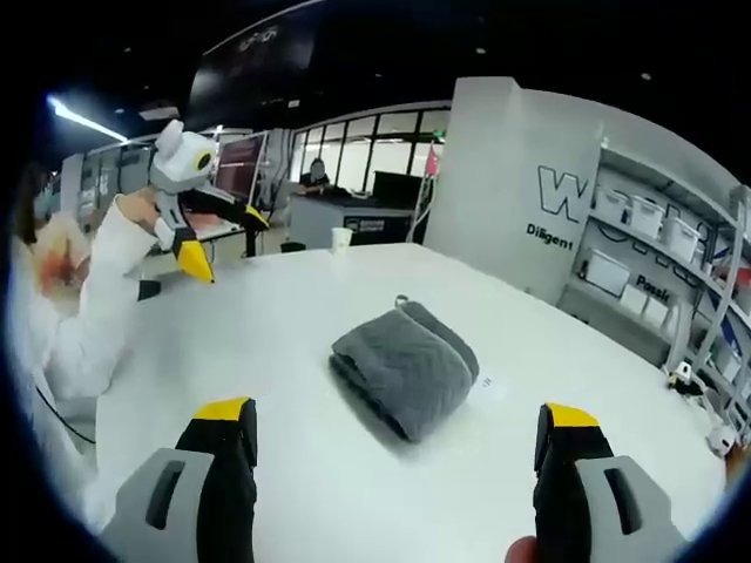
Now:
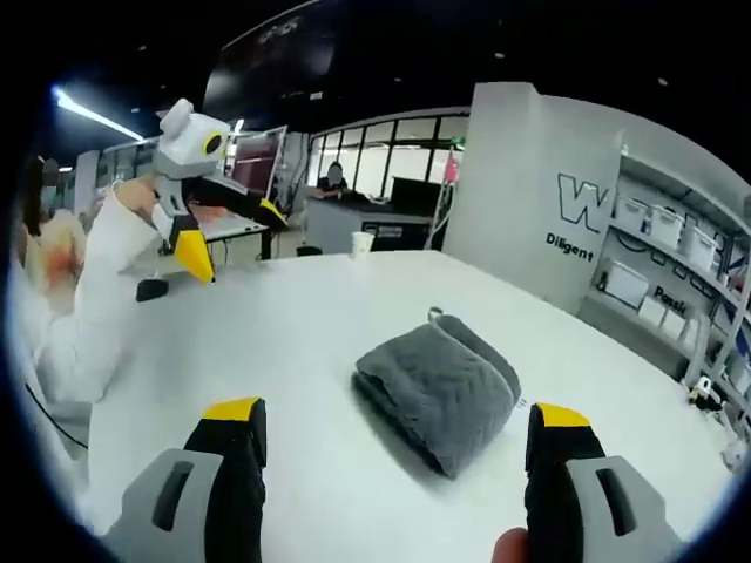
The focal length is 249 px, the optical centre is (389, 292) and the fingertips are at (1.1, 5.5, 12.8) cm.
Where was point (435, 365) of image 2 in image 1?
[398, 344]
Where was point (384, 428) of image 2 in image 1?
[357, 401]
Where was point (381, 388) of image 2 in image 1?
[354, 367]
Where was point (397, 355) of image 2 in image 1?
[366, 337]
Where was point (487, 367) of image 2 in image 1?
[444, 346]
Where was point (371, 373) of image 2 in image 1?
[344, 353]
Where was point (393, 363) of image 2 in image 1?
[362, 344]
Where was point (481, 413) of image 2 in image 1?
[439, 385]
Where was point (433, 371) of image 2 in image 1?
[396, 349]
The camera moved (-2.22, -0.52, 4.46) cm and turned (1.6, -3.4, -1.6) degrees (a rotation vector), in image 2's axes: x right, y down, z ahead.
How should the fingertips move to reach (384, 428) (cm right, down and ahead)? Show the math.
Match in image 1: (357, 401)
Lens distortion: too large to triangulate
Depth: about 25.5 cm
Right of the camera: about -0.6 cm
Down from the camera: about 15.7 cm
From the fingertips = (right, down, depth) - fingertips = (-0.6, 15.7, 25.5) - (1.1, 5.5, 12.8) = (-1.7, 10.2, 12.7) cm
Between the fingers? no
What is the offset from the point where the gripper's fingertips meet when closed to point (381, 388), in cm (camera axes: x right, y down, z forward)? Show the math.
Match in image 1: (354, 367)
Lens distortion: too large to triangulate
Depth: about 27.0 cm
Right of the camera: about -0.9 cm
Down from the camera: about 11.1 cm
From the fingertips = (right, down, depth) - fingertips = (-0.9, 11.1, 27.0) - (1.1, 5.5, 12.8) = (-2.0, 5.6, 14.2) cm
Between the fingers? no
